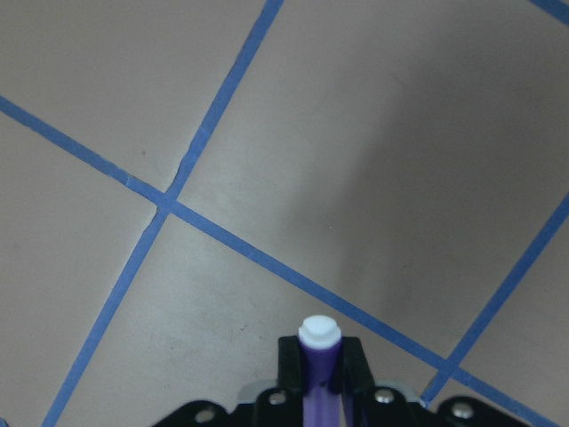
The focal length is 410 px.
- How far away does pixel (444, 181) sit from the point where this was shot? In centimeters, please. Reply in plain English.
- The depth is 28.2 cm.
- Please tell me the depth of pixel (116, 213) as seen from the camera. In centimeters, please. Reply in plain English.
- Depth: 30.1 cm.
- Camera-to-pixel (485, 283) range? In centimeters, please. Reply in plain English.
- Approximately 29.4 cm.
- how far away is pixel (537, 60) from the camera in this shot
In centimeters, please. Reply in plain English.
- Maybe 26.5 cm.
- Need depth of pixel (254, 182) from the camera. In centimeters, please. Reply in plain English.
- 29.1 cm.
